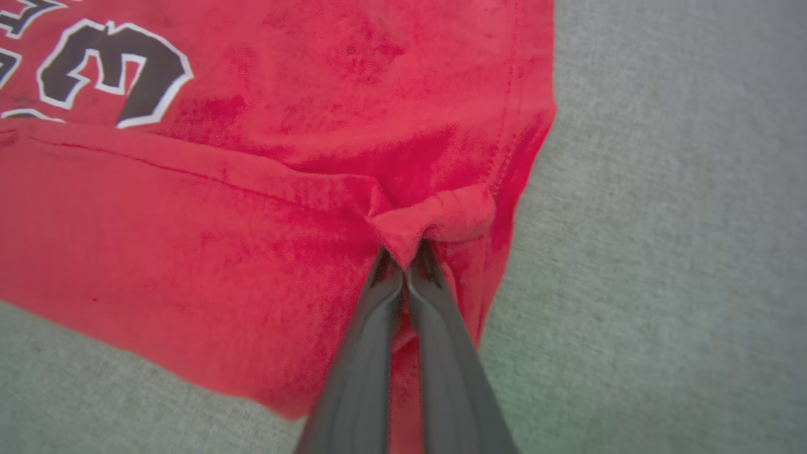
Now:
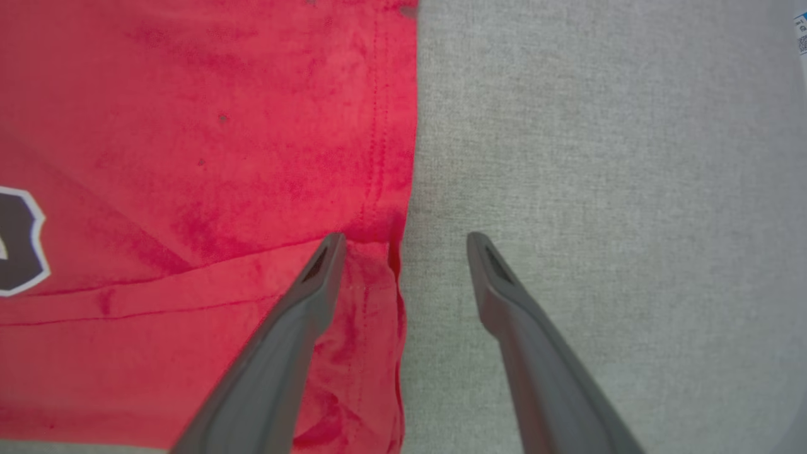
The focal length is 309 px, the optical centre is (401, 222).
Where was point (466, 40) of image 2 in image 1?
[686, 329]
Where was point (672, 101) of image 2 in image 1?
out of view
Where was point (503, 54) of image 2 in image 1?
[726, 357]
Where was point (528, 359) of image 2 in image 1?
on the gripper
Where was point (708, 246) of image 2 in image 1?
out of view
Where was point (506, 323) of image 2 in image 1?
on the gripper
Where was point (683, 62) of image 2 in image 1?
out of view
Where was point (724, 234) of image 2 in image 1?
out of view
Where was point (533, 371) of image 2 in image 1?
on the gripper
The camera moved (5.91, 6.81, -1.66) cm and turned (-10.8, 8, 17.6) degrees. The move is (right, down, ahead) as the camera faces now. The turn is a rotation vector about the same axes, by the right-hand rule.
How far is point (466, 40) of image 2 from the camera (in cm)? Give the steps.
Same point in image 1: (686, 329)
Lens distortion: too large to triangulate
Depth ≈ 13.6 cm
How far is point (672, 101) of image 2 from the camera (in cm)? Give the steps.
Same point in image 1: out of view, so can't triangulate
Depth ≈ 14.8 cm
